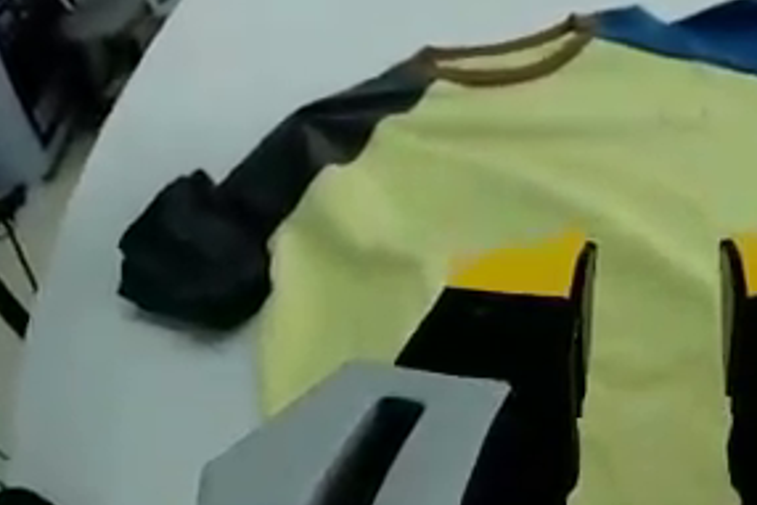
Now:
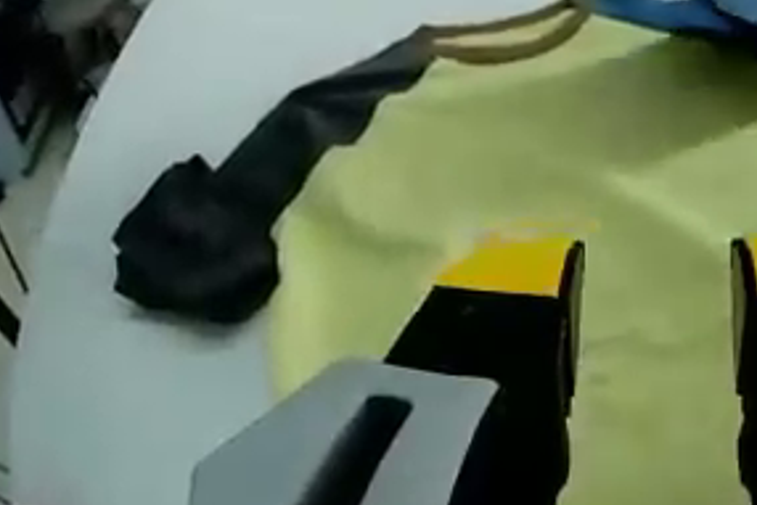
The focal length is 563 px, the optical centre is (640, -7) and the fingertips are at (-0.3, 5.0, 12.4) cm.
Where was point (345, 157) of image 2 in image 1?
[341, 175]
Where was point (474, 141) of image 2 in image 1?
[470, 163]
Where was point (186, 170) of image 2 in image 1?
[189, 183]
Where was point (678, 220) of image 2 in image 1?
[671, 247]
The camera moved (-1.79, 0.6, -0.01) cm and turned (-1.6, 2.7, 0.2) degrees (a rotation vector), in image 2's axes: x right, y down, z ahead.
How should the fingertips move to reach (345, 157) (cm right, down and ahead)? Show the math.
In image 1: (341, 175)
Lens distortion: too large to triangulate
Estimated depth ≈ 26.1 cm
Right of the camera ≈ -15.7 cm
Down from the camera ≈ 8.7 cm
Offset = (right, down, depth) - fingertips = (-15.7, 8.7, 26.1) - (-0.3, 5.0, 12.4) = (-15.4, 3.7, 13.7) cm
If I closed now, would that point be between the fingertips? no
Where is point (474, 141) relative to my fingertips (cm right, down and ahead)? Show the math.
In image 1: (470, 163)
Lens distortion: too large to triangulate
Estimated depth ≈ 29.1 cm
Right of the camera ≈ -9.1 cm
Down from the camera ≈ 8.1 cm
Offset = (right, down, depth) - fingertips = (-9.1, 8.1, 29.1) - (-0.3, 5.0, 12.4) = (-8.8, 3.1, 16.7) cm
If I closed now, would that point be between the fingertips? no
